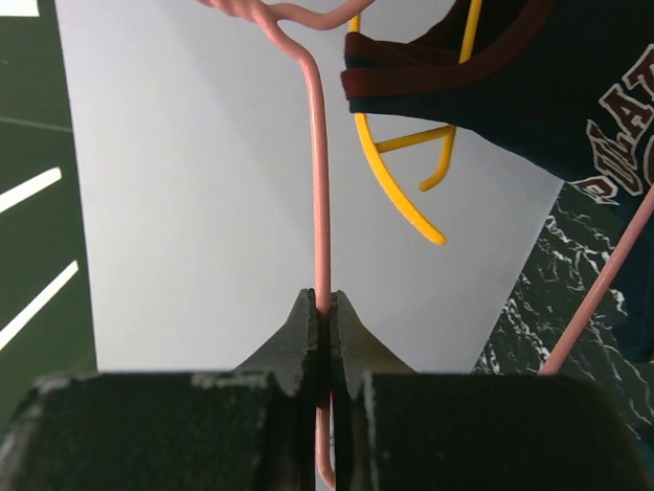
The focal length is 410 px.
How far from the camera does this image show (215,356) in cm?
100.1

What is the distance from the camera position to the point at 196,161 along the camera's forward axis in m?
0.767

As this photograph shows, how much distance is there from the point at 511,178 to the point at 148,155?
69.3cm

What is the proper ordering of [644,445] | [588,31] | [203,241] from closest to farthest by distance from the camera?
[588,31] → [644,445] → [203,241]

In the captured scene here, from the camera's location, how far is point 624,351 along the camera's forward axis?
1.809 ft

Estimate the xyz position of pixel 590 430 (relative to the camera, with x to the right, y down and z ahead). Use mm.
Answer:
(20, 14, 31)

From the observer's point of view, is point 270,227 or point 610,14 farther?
point 270,227

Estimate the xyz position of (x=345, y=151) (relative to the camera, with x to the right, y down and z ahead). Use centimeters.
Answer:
(3.5, -17.4, 75.8)

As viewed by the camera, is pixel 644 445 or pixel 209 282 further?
pixel 209 282

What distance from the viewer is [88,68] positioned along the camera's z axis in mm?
692

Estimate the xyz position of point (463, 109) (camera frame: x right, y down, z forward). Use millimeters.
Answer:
(89, -89, 266)

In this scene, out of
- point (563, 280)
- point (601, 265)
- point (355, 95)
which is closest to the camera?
point (355, 95)

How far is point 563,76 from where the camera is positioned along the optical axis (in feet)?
0.914

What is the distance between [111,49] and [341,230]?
51.2 centimetres

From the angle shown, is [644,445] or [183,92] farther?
[183,92]

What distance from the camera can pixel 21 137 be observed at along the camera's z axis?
2.636ft

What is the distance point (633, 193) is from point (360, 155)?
505 millimetres

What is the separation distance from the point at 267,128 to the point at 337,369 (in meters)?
0.707

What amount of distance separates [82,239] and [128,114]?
1.176ft

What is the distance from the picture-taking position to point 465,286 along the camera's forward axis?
0.914 meters

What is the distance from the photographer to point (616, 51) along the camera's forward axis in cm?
28.3

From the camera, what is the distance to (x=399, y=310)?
0.940 m

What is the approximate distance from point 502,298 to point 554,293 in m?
0.172
